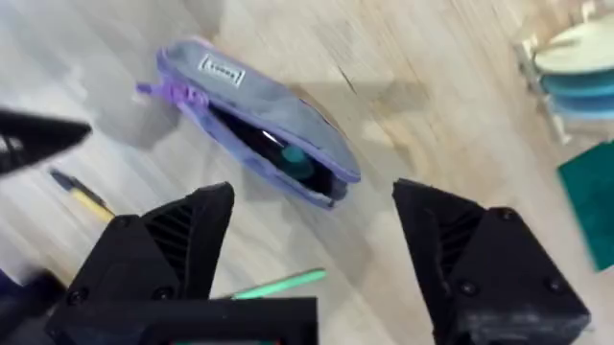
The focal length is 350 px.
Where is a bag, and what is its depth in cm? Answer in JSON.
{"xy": [271, 129], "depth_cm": 29.9}
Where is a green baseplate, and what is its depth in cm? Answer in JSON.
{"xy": [587, 172], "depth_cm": 42.5}
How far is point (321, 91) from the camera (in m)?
0.386
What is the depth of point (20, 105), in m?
0.371
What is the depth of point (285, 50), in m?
0.375
